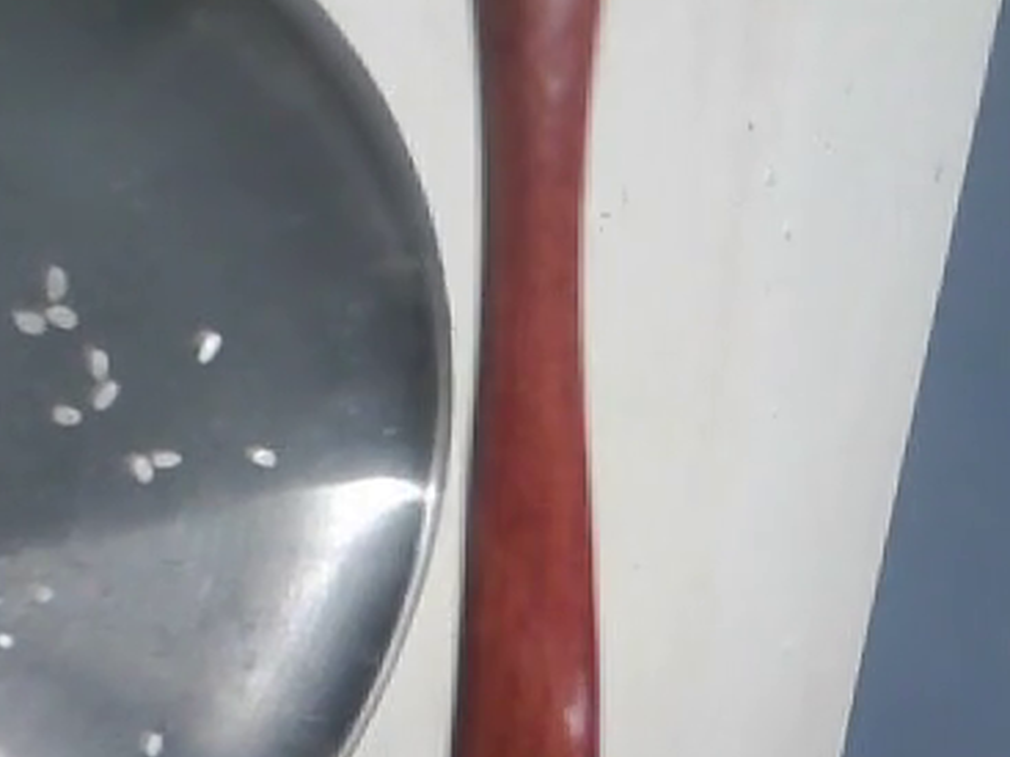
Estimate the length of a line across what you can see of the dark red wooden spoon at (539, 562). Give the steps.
Physical size: about 1.0 cm
Opposite edges: (467, 560), (593, 564)
Size in pixels = sqrt((593 - 467)^2 + (564 - 560)^2) = 126 px
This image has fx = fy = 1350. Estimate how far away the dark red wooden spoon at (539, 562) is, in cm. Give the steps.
Depth = focal length * physical size / size in pixels = 1350 * 1.0 / 126 = 10.7 cm
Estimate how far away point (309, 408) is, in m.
0.245
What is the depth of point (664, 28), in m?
0.304
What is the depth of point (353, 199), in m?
0.226
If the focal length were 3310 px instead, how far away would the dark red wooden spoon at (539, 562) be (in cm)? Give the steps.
Depth = focal length * physical size / size in pixels = 3310 * 1.0 / 126 = 26.3 cm
